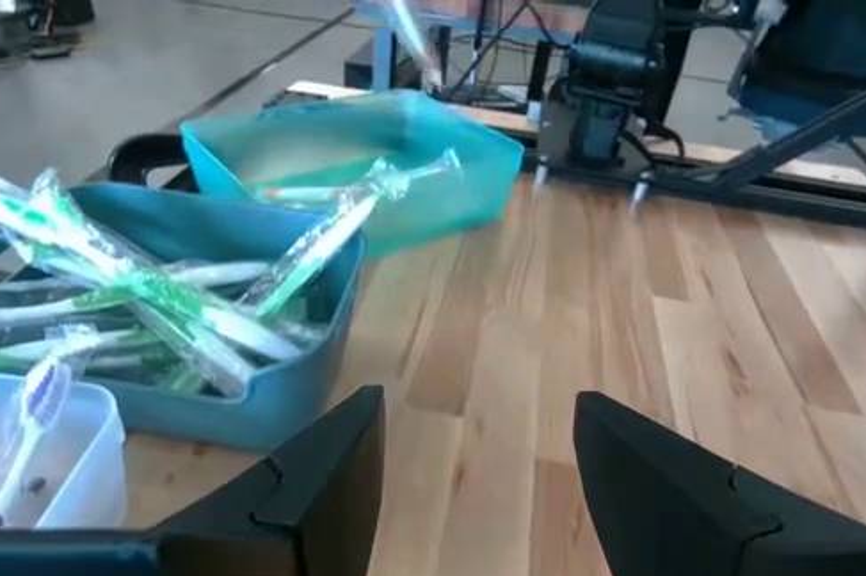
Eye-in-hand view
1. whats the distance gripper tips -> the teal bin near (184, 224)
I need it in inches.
13.0 inches
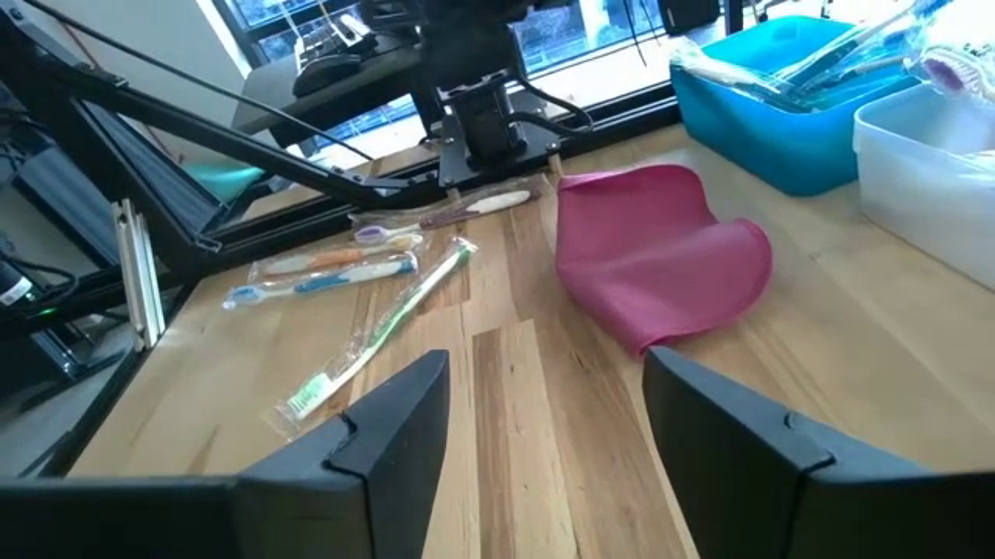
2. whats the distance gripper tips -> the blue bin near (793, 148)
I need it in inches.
12.1 inches
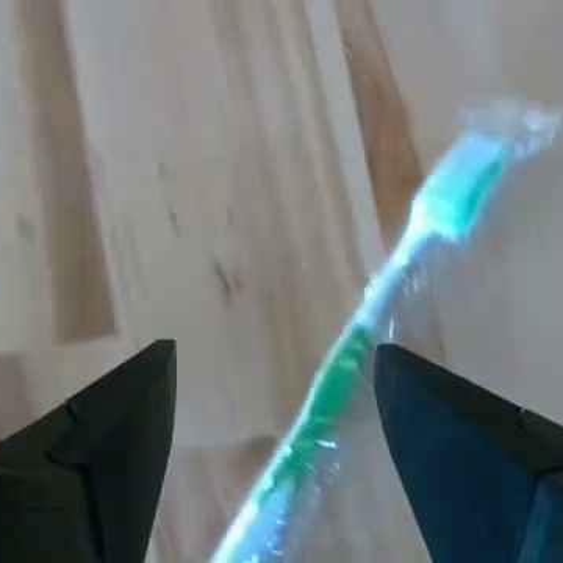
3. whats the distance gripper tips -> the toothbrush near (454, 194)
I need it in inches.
3.2 inches
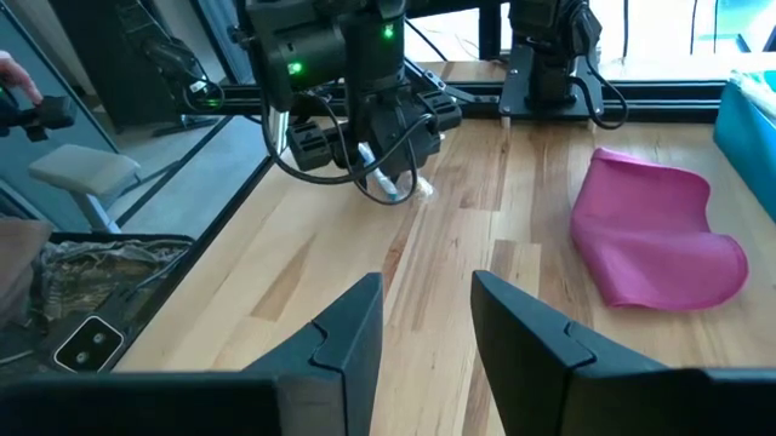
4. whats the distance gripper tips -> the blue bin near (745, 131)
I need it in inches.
17.7 inches
